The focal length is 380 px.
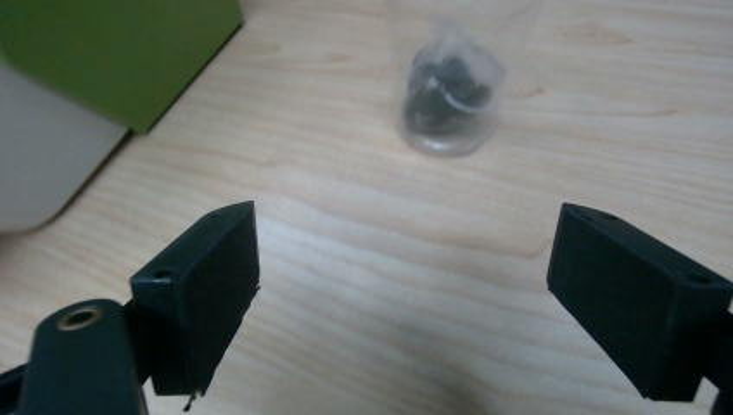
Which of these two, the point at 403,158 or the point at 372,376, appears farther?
the point at 403,158

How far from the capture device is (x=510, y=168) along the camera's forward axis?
17.8 centimetres

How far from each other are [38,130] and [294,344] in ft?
0.470

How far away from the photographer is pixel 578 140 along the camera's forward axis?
18.6 cm

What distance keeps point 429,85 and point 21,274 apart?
19.3cm

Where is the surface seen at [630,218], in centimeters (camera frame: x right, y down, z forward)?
(11.3, 0.5, 15.9)

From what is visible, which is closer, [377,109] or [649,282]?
[649,282]

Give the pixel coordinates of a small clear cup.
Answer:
(448,85)

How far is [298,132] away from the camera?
0.663 feet

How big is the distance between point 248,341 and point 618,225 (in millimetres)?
124

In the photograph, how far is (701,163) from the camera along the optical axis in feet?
0.569

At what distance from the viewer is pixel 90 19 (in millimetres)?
166

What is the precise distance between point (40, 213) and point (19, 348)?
0.060 metres

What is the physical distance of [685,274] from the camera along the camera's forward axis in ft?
0.204

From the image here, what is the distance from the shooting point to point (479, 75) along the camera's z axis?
0.469 ft

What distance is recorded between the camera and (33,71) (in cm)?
14.9

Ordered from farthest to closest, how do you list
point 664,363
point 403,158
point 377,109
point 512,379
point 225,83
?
point 225,83 → point 377,109 → point 403,158 → point 512,379 → point 664,363

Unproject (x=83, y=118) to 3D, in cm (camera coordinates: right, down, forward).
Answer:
(-13.4, -4.2, 17.7)
